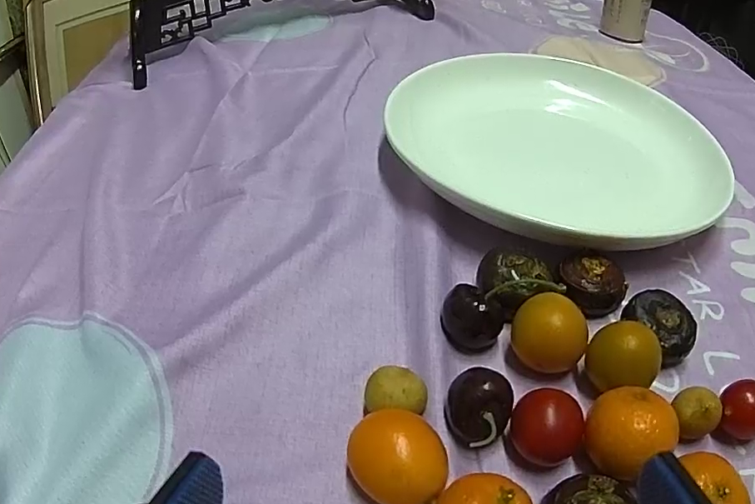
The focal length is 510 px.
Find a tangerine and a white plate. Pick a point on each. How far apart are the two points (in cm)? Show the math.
Tangerine: pixel (393, 455), depth ≈ 17.7 cm
White plate: pixel (554, 150), depth ≈ 36.1 cm
Gap across the image ≈ 20.1 cm
Depth gap = 36.1 − 17.7 = 18.4 cm
Straight-line distance = √(gap across the image² + depth gap²) = √(20.1² + 18.4²) = 27.3 cm
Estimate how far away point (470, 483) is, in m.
0.170
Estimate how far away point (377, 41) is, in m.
0.521
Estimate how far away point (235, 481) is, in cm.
19.1
